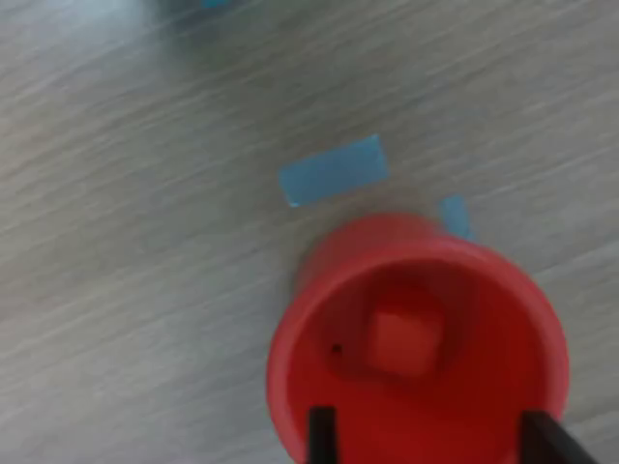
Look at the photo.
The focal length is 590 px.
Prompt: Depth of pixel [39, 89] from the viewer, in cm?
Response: 23.2

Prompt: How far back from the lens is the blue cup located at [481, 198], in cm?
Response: not in frame

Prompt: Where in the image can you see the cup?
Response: [400, 341]

